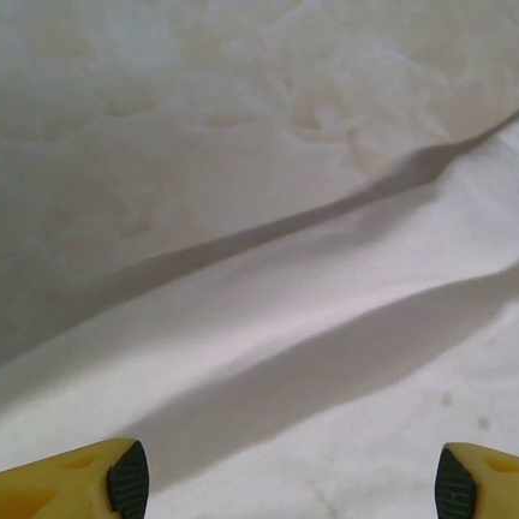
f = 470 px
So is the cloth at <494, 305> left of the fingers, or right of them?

Right

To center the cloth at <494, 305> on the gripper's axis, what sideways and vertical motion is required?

Right by 9.8 centimeters / down by 3.4 centimeters

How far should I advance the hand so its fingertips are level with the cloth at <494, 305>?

13.4 centimeters

